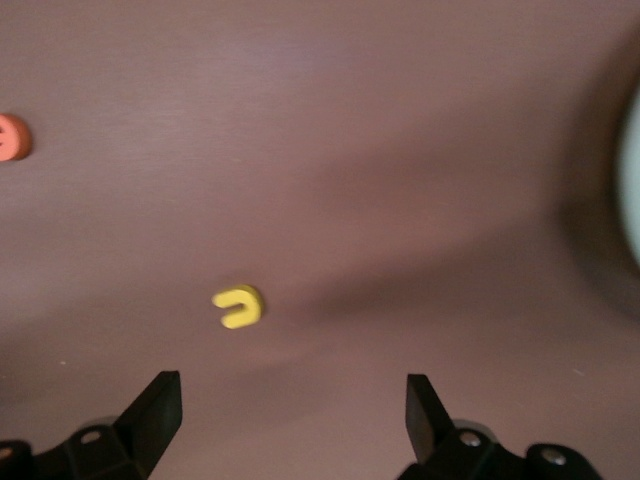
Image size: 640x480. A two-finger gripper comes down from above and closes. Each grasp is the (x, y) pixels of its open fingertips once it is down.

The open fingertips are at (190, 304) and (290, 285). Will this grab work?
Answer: Yes

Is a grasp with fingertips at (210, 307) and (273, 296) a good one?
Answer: Yes

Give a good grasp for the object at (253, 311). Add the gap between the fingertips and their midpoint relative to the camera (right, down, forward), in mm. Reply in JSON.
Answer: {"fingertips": [[207, 311], [278, 294]], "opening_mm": 46, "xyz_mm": [-48, 37, 233]}

